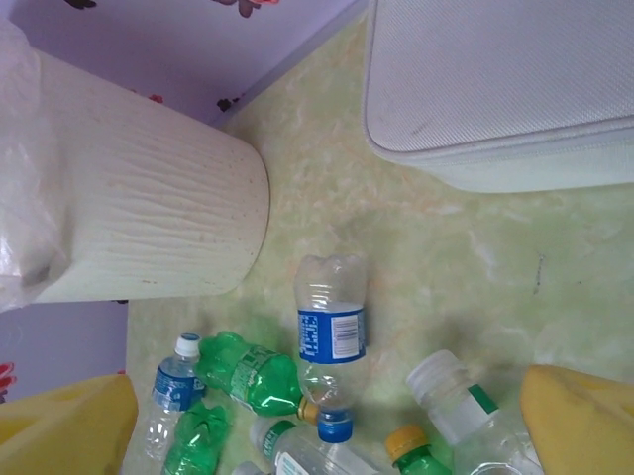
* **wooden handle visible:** 0.
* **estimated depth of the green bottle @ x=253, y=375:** 37 cm.
